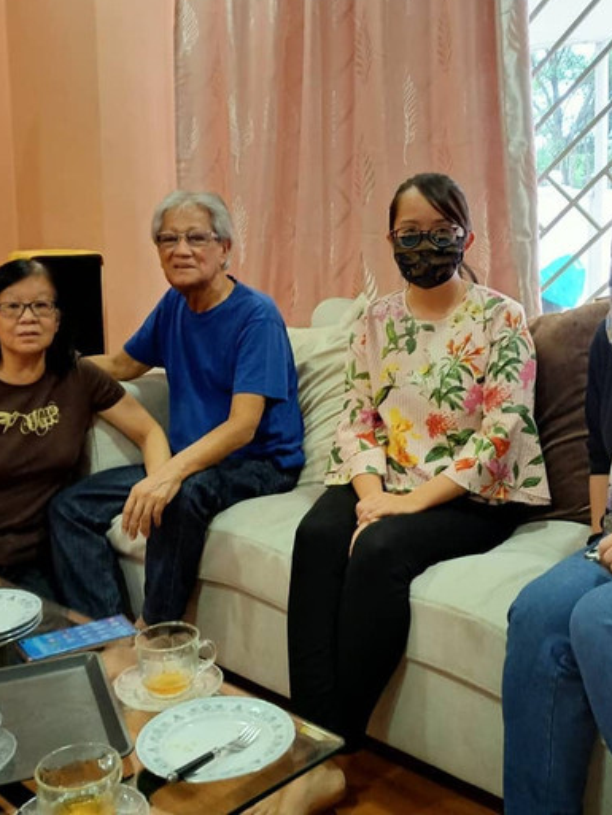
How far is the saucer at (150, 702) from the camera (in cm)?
127.1
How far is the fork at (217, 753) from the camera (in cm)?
112.5
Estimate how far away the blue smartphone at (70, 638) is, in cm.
141.5
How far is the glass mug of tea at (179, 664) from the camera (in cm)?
127.3
